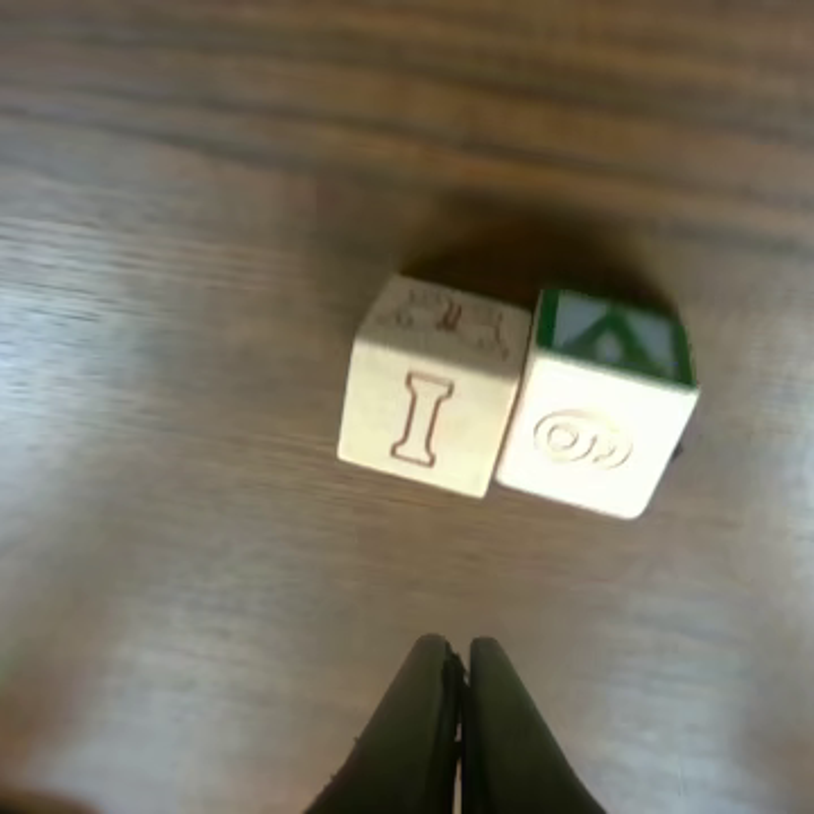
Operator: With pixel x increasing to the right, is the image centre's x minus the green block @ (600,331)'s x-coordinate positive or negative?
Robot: Negative.
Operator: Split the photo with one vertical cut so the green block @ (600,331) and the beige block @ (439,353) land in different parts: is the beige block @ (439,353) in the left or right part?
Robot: Left.
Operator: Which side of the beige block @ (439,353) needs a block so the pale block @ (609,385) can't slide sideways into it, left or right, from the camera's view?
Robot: Right.
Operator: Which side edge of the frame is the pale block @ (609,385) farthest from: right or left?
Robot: Left.
